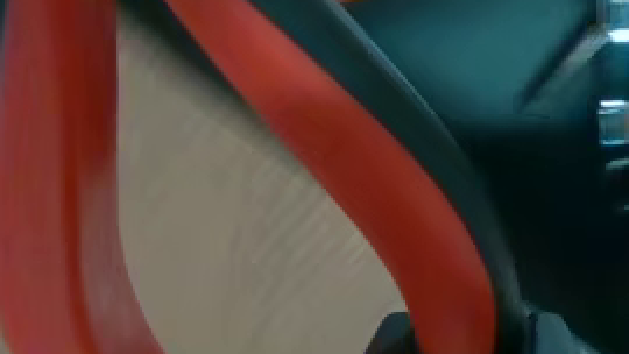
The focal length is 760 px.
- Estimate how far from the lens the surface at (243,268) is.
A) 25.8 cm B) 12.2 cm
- A
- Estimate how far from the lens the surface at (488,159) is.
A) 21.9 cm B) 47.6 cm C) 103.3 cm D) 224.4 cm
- A
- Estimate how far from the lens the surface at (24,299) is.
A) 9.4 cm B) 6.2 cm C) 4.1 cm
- A
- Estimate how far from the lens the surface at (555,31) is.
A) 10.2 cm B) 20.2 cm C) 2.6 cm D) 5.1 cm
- B
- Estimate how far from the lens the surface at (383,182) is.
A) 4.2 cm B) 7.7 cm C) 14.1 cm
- B
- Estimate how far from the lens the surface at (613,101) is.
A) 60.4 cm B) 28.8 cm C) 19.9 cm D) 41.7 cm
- C
